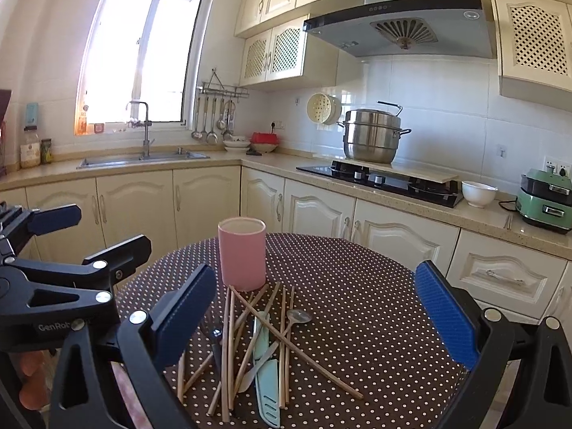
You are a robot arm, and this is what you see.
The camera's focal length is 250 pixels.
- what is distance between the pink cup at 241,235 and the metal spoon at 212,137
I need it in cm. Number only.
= 167.0
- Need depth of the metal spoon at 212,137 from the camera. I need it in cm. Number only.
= 180.2
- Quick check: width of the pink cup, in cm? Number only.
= 7.6
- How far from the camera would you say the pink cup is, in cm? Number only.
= 37.0
